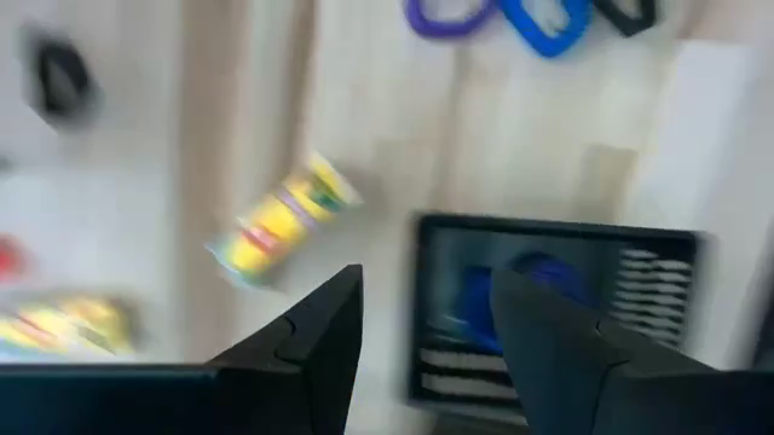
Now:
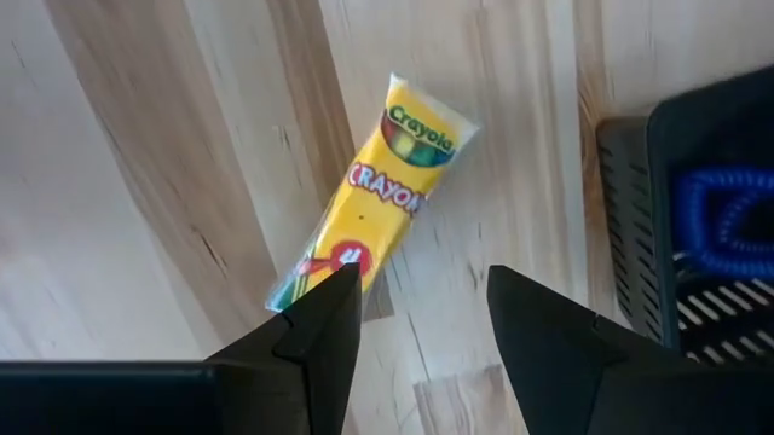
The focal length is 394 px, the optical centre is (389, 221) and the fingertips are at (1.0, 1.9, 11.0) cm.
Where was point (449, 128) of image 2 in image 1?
[343, 192]
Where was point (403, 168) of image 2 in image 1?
[311, 204]
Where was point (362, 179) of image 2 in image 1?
[287, 201]
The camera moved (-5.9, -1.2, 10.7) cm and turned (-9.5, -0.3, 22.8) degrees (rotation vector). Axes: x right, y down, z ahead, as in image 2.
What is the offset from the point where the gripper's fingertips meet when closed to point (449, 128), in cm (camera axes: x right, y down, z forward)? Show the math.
In image 1: (343, 192)
Lens distortion: small
With the camera's turn undone = (343, 192) rotated by (9.5, 0.3, -22.8) degrees = (323, 147)
Parallax in x = 323 - 449 = -126 px
Pixels from centre = 323 - 389 = -66 px
Depth = (focal length * move right - pixels from centre * move ahead) / parallax = (394 * (-5.9) - (-66) * 10.7) / (-126) = (-2324.6 - (-706.2)) / (-126) = -1618.4 / (-126) = 12.8 cm
Right of the camera = (x - centre x) * depth / focal length = (449 - 389) * 12.8 / 394 = 1.9 cm
Down from the camera = (y - centre y) * depth / focal length = (128 - 221) * 12.8 / 394 = -3.0 cm
From the fingertips = (right, down, depth) - fingertips = (1.9, -3.0, 12.8) - (1.0, 1.9, 11.0) = (0.9, -4.9, 1.8) cm
Between the fingers? no
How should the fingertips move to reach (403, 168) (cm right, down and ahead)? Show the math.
In image 1: (311, 204)
Lens distortion: small
With the camera's turn undone = (311, 204) rotated by (9.5, 0.3, -22.8) degrees = (299, 171)
Parallax in x = 299 - 403 = -104 px
Pixels from centre = 299 - 389 = -90 px
Depth = (focal length * move right - pixels from centre * move ahead) / parallax = (394 * (-5.9) - (-90) * 10.7) / (-104) = (-2324.6 - (-963)) / (-104) = -1361.6 / (-104) = 13.1 cm
Right of the camera = (x - centre x) * depth / focal length = (403 - 389) * 13.1 / 394 = 0.5 cm
Down from the camera = (y - centre y) * depth / focal length = (168 - 221) * 13.1 / 394 = -1.8 cm
From the fingertips = (right, down, depth) - fingertips = (0.5, -1.8, 13.1) - (1.0, 1.9, 11.0) = (-0.5, -3.7, 2.1) cm
Between the fingers? no
